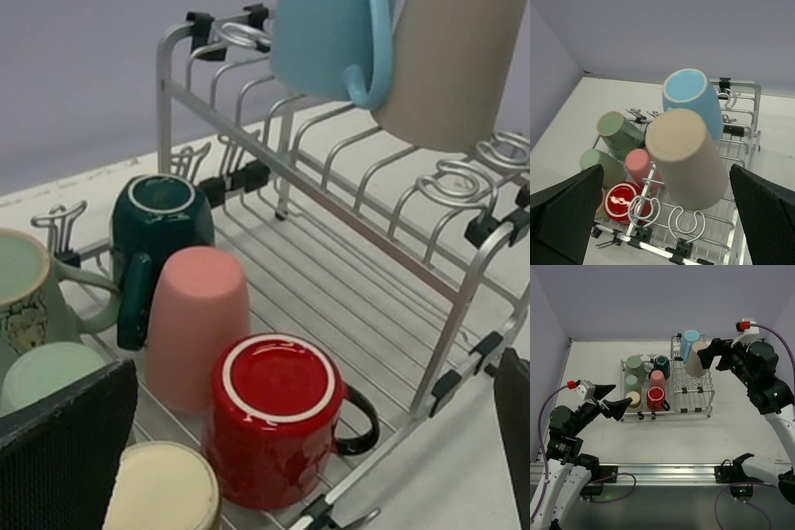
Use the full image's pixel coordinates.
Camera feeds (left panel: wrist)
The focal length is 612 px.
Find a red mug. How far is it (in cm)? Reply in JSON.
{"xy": [280, 417], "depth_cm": 35.5}
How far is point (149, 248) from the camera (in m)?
0.431
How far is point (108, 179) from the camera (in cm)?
69.7
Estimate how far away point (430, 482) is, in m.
0.495
